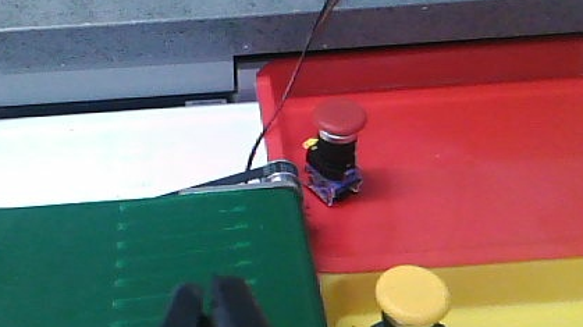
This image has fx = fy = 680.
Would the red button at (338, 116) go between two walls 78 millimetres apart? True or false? True
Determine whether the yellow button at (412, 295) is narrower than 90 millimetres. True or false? True
